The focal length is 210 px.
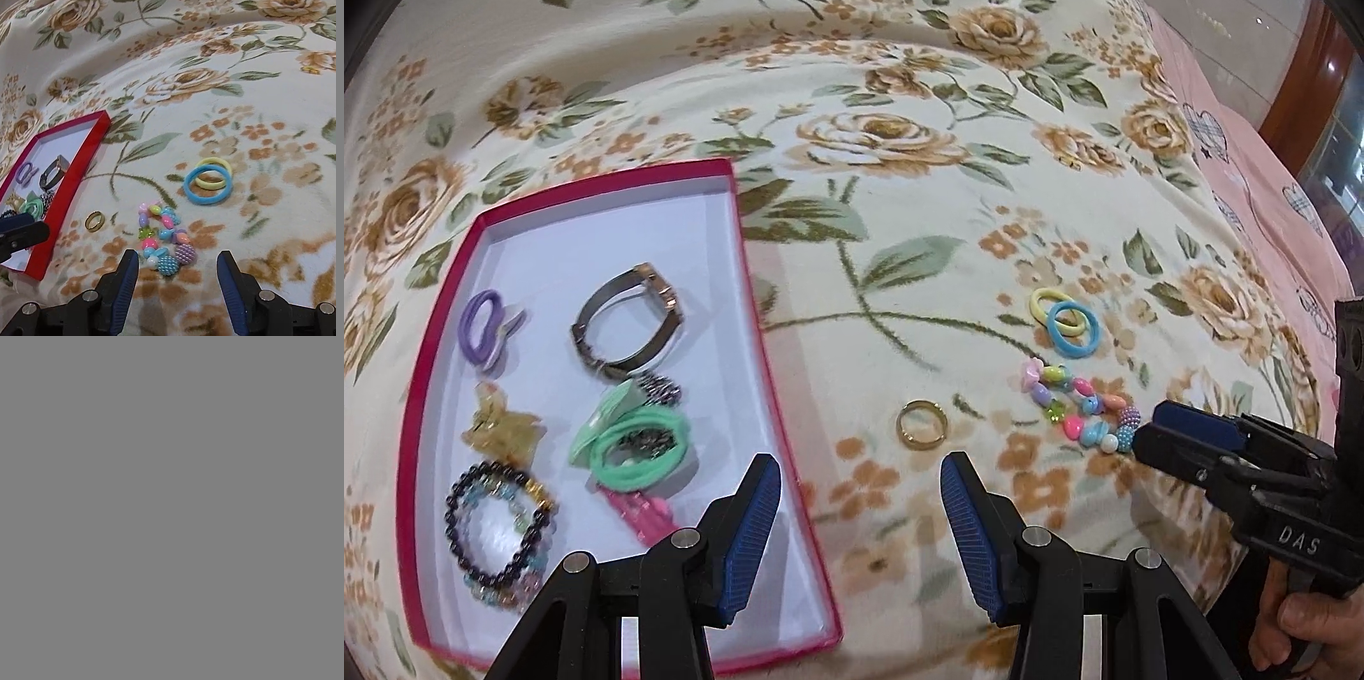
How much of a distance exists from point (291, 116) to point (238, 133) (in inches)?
2.54

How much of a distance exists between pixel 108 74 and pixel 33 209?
1.378 feet

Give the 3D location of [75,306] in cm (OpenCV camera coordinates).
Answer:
(-3.6, 5.1, 6.3)

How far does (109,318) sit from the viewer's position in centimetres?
6.2

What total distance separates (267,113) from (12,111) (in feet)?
2.426

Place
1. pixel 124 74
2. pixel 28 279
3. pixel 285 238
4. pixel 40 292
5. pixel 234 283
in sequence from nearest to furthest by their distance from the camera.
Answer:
pixel 234 283 < pixel 285 238 < pixel 40 292 < pixel 28 279 < pixel 124 74

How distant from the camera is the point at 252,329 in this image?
0.055m

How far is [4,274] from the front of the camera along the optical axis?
0.741ft

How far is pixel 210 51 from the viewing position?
404 millimetres

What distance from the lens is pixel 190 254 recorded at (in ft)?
0.420

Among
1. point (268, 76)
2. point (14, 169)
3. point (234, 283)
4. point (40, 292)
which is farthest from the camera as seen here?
point (14, 169)

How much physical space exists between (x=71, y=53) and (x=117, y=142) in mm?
413

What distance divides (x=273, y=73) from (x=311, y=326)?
0.313 meters

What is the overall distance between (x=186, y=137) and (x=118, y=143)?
0.108 meters

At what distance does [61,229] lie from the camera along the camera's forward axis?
0.224 metres

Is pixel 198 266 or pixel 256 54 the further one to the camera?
pixel 256 54

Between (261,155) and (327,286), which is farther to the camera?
(261,155)

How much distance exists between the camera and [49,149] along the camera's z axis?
1.295 ft

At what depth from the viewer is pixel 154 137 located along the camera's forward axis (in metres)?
0.267

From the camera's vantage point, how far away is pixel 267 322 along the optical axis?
0.054m

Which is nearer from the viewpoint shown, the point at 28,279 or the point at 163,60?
the point at 28,279

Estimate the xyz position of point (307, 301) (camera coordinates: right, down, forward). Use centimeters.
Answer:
(7.7, 7.0, 8.1)

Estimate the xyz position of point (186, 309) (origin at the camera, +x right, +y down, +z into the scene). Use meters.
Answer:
(0.011, 0.083, 0.106)
